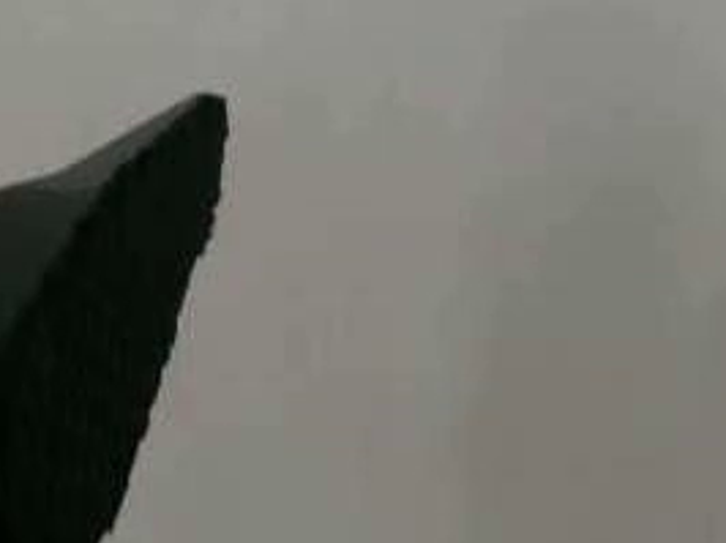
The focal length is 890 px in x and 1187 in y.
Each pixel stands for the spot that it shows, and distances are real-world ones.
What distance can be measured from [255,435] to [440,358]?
0.130m

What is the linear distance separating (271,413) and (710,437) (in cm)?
26.9

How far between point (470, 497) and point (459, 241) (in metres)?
0.127

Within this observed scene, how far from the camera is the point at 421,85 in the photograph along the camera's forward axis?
0.495 m

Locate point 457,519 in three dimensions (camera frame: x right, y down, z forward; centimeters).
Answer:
(6.2, 11.5, 56.8)

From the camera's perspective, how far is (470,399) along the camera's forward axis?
1.780ft

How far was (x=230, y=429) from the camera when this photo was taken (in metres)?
0.595

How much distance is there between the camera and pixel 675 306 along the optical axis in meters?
0.490

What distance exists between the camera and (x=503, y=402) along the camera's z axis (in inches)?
21.12

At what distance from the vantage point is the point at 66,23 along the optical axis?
1.786 feet

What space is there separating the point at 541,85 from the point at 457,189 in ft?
0.221

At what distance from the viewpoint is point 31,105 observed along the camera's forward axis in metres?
0.566

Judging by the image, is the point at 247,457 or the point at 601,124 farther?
the point at 247,457

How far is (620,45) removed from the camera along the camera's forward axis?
0.457 m

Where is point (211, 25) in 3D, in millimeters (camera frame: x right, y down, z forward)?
(-85, -106, 519)

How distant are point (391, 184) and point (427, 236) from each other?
0.031m

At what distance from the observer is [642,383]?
509 millimetres

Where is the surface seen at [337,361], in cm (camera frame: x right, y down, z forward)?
(-1.3, 4.0, 56.0)

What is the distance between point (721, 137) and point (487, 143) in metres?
0.129
